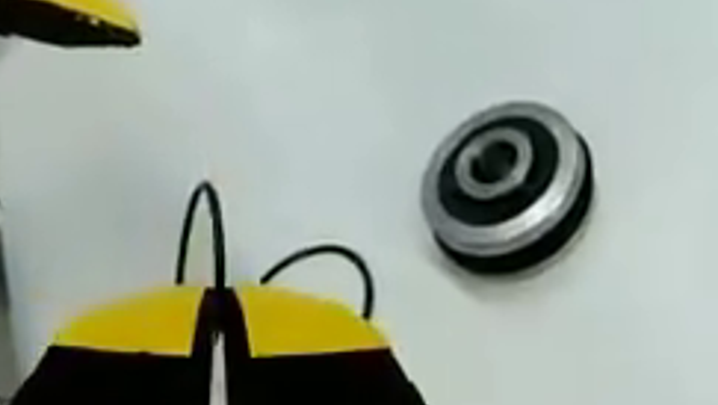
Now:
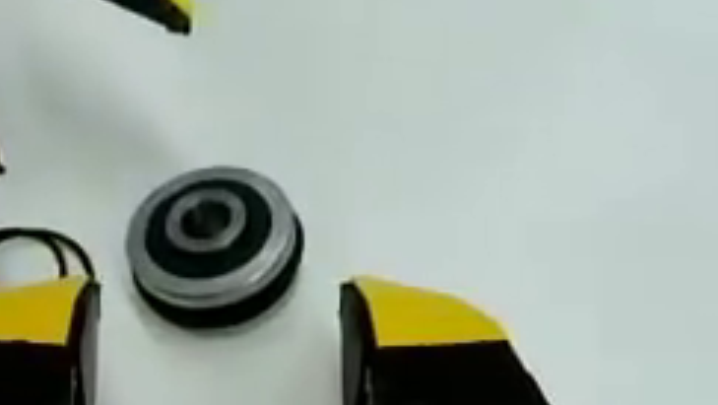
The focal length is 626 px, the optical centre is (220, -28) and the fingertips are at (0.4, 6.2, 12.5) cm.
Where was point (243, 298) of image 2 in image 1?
[547, 231]
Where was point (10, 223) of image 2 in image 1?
[293, 248]
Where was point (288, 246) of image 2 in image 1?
[578, 169]
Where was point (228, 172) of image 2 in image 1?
[506, 109]
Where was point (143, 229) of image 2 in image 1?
[435, 189]
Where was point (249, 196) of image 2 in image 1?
[532, 128]
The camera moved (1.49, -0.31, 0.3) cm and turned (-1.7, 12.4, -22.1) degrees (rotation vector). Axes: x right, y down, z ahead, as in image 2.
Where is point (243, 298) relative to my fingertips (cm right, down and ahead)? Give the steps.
Match in image 1: (547, 231)
Lens distortion: too large to triangulate
Depth by eye ≈ 12.4 cm
Right of the camera ≈ 0.5 cm
Down from the camera ≈ 7.1 cm
Offset = (right, down, depth) - fingertips = (0.5, 7.1, 12.4) - (0.4, 6.2, 12.5) = (0.1, 0.9, -0.1) cm
Between the fingers? yes
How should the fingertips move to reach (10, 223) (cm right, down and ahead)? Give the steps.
Match in image 1: (293, 248)
Lens distortion: too large to triangulate
Depth by eye ≈ 17.4 cm
Right of the camera ≈ -6.4 cm
Down from the camera ≈ 7.7 cm
Offset = (right, down, depth) - fingertips = (-6.4, 7.7, 17.4) - (0.4, 6.2, 12.5) = (-6.8, 1.5, 4.9) cm
Between the fingers? no
